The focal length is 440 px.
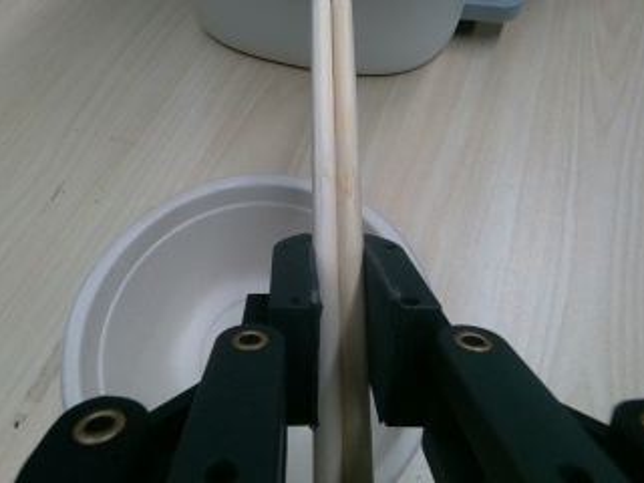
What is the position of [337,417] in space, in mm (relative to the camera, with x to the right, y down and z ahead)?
(3, 35, 86)

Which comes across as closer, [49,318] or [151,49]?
[49,318]

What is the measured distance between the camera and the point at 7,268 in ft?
0.709

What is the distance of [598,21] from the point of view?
289 mm

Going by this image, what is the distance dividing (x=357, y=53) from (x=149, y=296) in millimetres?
177

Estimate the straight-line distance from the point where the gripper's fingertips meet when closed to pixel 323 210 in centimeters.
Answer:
1.9

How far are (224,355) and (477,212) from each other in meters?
0.187

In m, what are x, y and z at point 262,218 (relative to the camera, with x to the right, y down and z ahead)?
(-0.026, -0.010, 0.191)

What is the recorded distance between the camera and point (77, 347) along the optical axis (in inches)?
5.92

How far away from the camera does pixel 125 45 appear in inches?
11.57

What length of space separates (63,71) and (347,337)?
29.6 centimetres

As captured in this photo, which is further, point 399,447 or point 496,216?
point 496,216

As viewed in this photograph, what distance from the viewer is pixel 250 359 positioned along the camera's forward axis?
0.219 ft

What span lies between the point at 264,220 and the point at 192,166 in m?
0.079

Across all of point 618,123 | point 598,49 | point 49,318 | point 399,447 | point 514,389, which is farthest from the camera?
point 598,49

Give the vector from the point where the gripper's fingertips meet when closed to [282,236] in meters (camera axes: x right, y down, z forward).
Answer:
(-0.020, -0.010, 0.082)

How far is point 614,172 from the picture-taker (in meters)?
0.235

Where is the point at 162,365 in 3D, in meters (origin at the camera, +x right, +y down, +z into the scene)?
(-0.069, 0.053, 0.184)

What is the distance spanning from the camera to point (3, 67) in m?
0.288

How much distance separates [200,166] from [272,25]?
0.302 feet

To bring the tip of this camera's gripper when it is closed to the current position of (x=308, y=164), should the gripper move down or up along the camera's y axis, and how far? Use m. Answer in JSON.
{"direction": "up", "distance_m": 0.050}

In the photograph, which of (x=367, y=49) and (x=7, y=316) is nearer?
(x=7, y=316)

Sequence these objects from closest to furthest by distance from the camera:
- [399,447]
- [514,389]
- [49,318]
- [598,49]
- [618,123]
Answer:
[514,389] < [399,447] < [49,318] < [618,123] < [598,49]

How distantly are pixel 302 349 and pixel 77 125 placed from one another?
0.252 m

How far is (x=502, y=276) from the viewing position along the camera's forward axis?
209 millimetres

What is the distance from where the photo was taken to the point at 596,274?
20.9 centimetres

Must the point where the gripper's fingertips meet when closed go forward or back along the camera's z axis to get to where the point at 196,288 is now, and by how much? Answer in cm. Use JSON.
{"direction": "forward", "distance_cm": 8.2}
